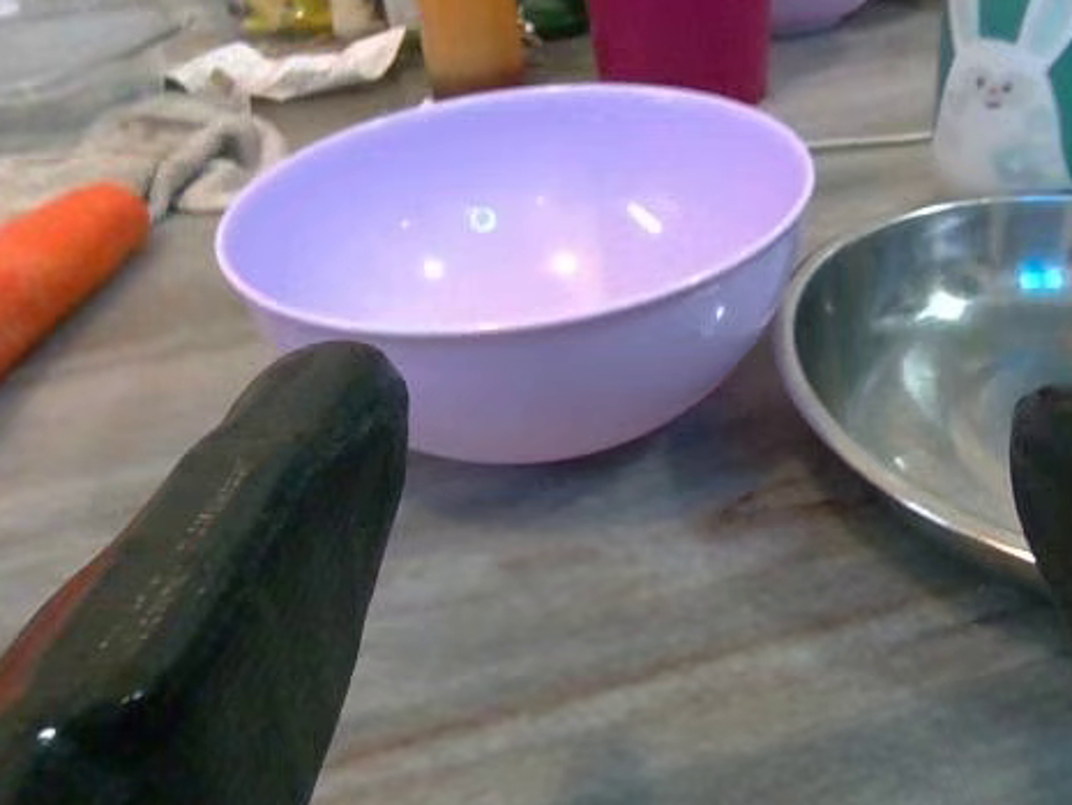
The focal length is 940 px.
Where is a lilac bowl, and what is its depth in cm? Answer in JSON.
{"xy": [519, 264], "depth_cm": 27.2}
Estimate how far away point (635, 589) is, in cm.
19.7
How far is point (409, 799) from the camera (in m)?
0.160
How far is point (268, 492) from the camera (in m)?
0.068
